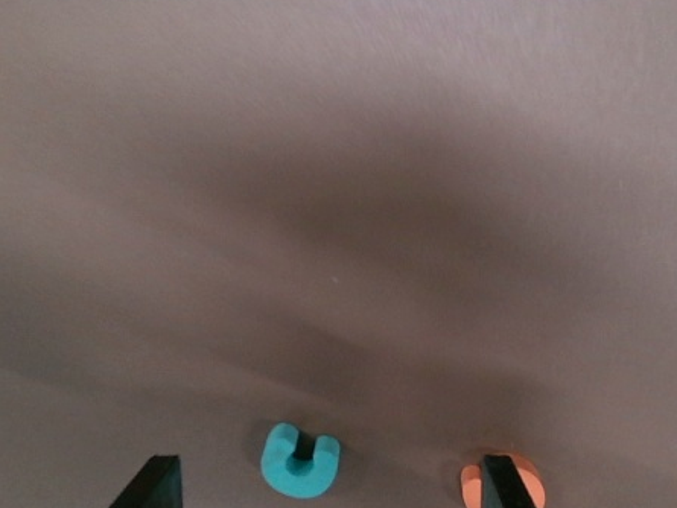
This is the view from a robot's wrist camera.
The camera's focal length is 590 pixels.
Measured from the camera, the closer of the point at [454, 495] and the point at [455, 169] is the point at [455, 169].
